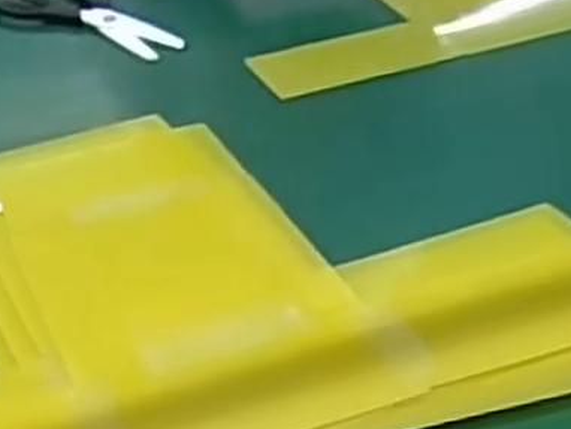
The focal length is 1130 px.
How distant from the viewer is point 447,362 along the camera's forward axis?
0.500m

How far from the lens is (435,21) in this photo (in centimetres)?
89.4

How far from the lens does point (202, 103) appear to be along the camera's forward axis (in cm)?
93.3

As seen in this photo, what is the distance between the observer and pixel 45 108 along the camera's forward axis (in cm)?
90.4

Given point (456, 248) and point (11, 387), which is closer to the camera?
point (11, 387)

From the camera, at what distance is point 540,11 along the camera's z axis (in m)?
0.901

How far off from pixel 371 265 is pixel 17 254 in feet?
0.591

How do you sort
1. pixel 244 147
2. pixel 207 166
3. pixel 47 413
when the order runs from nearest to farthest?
1. pixel 47 413
2. pixel 207 166
3. pixel 244 147

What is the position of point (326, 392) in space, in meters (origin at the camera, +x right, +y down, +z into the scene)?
(0.018, 0.077, 0.492)

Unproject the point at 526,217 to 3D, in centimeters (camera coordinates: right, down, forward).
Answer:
(12.5, 0.2, 60.4)

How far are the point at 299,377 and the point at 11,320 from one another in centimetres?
14.3

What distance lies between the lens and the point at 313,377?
0.498 metres

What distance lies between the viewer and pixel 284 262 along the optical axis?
0.562 m

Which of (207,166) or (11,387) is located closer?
(11,387)

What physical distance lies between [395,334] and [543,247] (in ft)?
0.352

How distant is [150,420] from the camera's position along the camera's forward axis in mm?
479

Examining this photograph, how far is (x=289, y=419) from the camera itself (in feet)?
1.581

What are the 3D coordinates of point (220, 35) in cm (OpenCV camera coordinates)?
(-5.6, -15.4, 97.9)

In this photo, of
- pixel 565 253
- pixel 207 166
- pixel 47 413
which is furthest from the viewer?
pixel 207 166

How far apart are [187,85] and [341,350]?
1.530 feet

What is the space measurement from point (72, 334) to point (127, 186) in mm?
123

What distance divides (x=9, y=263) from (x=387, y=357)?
20.0 cm

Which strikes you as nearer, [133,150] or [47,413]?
[47,413]
